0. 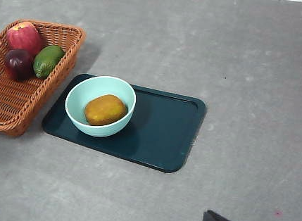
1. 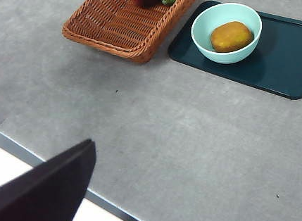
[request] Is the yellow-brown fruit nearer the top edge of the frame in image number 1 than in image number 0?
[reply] Yes.
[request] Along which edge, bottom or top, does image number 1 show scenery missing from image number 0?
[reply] Bottom.
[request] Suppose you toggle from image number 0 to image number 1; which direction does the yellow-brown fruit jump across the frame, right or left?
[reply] Right.
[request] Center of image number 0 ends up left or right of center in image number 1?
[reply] Right.
